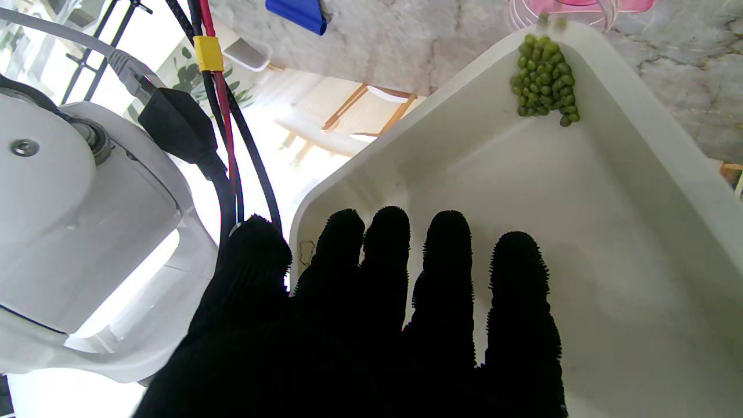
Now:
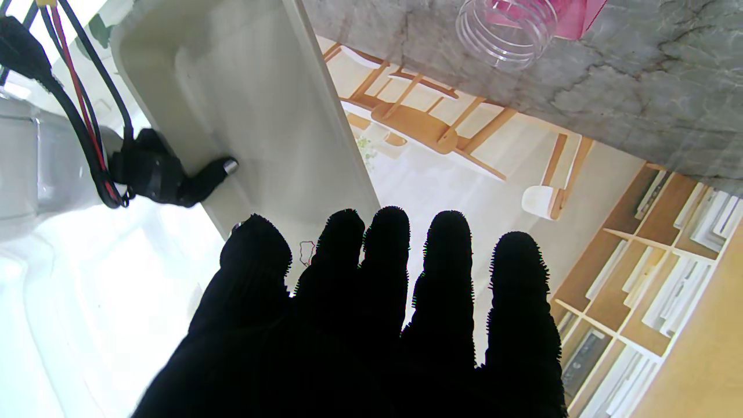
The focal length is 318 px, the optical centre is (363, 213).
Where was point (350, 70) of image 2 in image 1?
[378, 108]
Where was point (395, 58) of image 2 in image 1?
[422, 89]
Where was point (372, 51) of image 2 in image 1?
[398, 87]
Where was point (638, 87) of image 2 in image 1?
[704, 78]
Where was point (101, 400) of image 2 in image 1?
out of view
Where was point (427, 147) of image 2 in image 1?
hidden
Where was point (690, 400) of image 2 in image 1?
out of view
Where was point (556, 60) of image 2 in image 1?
hidden
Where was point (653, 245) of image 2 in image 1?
out of view
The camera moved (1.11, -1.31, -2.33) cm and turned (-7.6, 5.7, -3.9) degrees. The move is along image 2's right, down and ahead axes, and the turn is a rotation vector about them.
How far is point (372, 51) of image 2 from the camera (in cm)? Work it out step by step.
Same point in image 1: (398, 87)
Lens distortion: small
With the camera's turn undone = (398, 87) rotated by (7.6, -5.7, 3.9) degrees = (378, 38)
Disparity in y = 38 - 51 = -13 px
Pixels from centre = 38 - 213 = -175 px
Depth = (focal length * move down - pixels from centre * move ahead) / disparity = (318 * (-1.31) - (-175) * (-2.33)) / (-13) = (-416.58 - 407.75) / (-13) = -824.33 / (-13) = 63.4 cm
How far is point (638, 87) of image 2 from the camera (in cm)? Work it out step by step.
Same point in image 1: (704, 78)
Lens distortion: too large to triangulate
Depth by eye: about 31.3 cm
